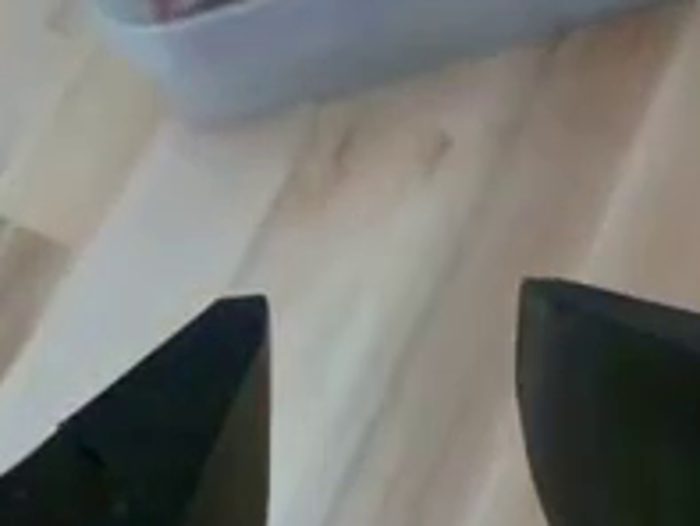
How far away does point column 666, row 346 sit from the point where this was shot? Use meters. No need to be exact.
0.09m
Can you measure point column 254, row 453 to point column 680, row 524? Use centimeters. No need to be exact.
4cm
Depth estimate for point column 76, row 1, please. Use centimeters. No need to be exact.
38cm
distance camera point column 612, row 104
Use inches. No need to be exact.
14in
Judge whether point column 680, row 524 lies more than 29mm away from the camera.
Yes
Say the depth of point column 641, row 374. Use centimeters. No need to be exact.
8cm
